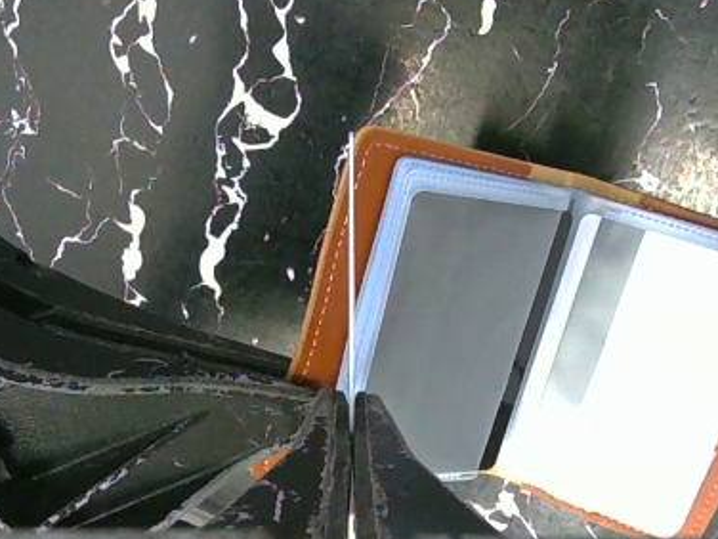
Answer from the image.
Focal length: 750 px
the point at (149,301) camera depth - 0.285 m.
the point at (512,402) camera depth - 0.232 m.
the point at (224,236) camera depth - 0.269 m.
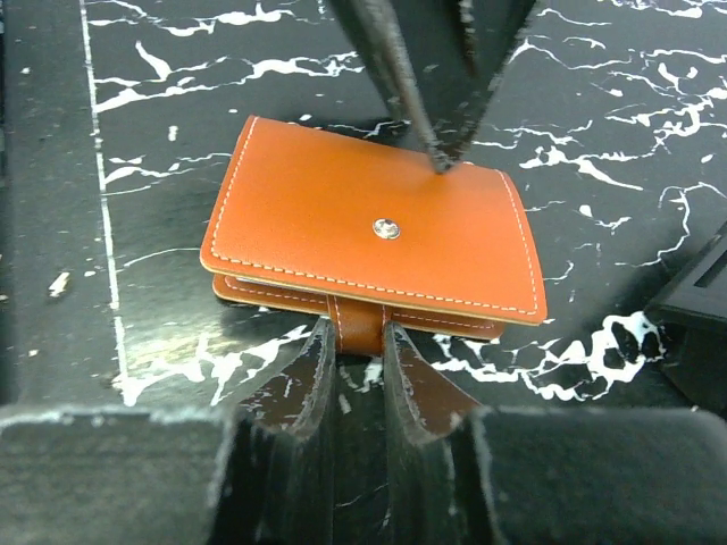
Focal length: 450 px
the point at (566,143) camera depth - 0.219 m.
the point at (8,317) camera depth - 0.148 m.
the point at (503,150) camera depth - 0.208 m.
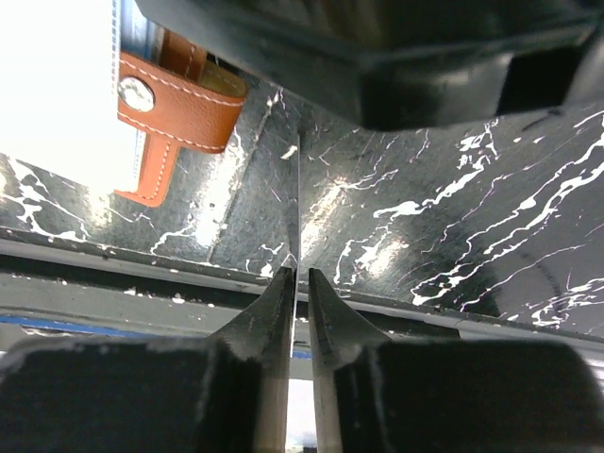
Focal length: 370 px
the point at (28,243) camera depth - 0.214 m.
the point at (578,220) camera depth - 0.183 m.
the point at (355,215) camera depth - 0.174 m.
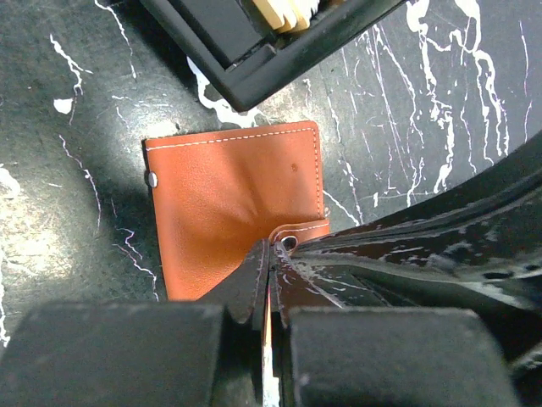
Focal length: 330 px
the point at (112,318) camera depth - 0.033 m.
the point at (402,385) camera depth - 0.030 m.
the point at (283,156) camera depth - 0.150 m.
